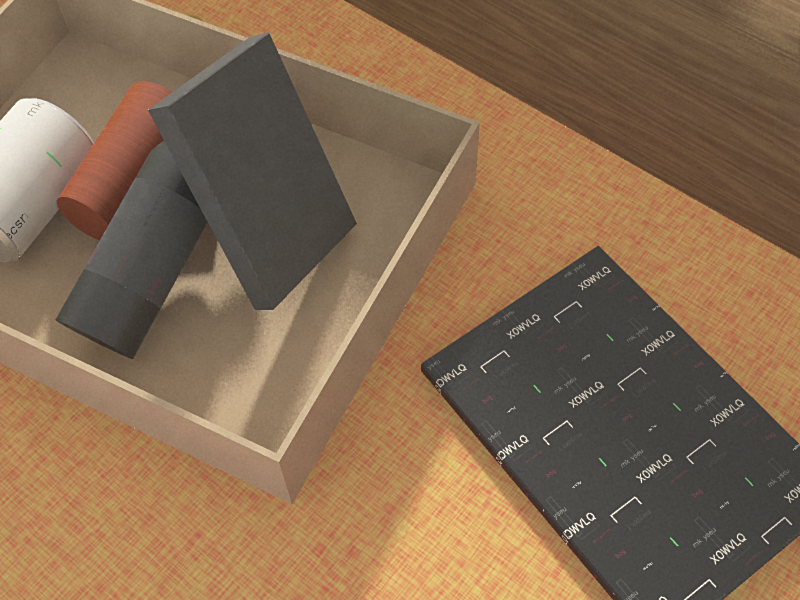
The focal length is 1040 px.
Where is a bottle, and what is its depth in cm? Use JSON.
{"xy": [136, 258], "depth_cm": 72.0}
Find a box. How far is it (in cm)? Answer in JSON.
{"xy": [256, 169], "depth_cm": 72.2}
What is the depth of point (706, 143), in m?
1.077
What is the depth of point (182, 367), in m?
0.757
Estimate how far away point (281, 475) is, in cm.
66.1
